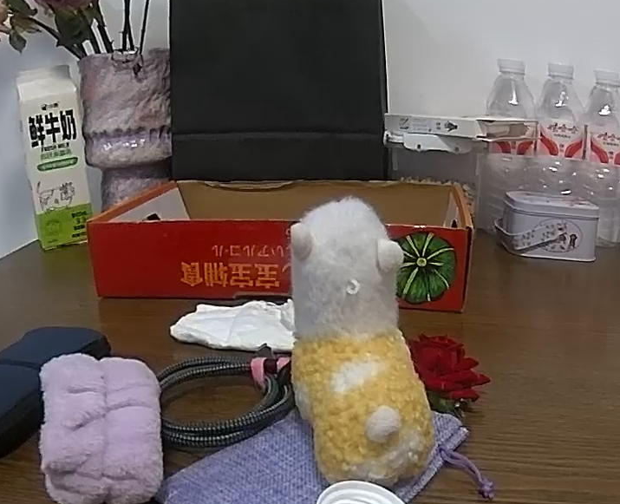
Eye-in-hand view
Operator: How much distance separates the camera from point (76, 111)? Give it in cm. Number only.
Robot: 76
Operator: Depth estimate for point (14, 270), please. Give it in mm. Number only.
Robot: 693
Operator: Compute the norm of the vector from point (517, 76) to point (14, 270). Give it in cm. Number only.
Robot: 64
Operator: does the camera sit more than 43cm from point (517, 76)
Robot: Yes
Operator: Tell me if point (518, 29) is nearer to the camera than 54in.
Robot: Yes
